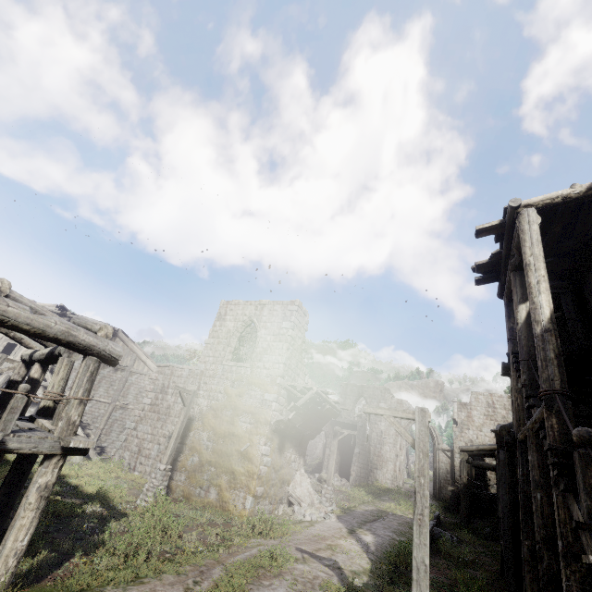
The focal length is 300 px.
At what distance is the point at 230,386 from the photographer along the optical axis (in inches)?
668

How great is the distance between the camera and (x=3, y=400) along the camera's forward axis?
424 inches

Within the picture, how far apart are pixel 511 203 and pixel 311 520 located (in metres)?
16.5

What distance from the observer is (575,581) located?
4523mm

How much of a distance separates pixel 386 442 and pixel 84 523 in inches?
1217

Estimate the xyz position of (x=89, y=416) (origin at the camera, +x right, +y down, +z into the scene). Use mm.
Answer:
(-16730, 9768, 23953)

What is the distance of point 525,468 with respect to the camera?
8719 mm

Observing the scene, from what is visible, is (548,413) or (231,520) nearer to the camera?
(548,413)

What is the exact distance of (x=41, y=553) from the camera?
24.8 ft

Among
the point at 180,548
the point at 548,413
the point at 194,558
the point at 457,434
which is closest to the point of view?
the point at 548,413

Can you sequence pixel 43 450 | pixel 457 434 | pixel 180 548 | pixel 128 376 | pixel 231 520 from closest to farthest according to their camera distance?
pixel 43 450, pixel 180 548, pixel 231 520, pixel 128 376, pixel 457 434

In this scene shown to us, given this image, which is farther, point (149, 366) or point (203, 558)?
point (149, 366)

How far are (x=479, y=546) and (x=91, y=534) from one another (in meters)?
19.5

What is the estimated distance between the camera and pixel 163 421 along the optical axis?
749 inches

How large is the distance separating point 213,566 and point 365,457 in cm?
2795

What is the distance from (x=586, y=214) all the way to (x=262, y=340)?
48.5 feet

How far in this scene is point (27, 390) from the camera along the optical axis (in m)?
6.19

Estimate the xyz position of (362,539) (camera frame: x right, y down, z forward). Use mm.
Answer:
(2964, 10923, 13266)

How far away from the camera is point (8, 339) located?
23.4 meters

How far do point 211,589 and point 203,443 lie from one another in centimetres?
939

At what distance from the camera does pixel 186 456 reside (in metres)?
15.7

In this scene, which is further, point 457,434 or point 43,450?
point 457,434

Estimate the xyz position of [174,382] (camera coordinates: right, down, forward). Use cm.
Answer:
(-837, 595, 2036)
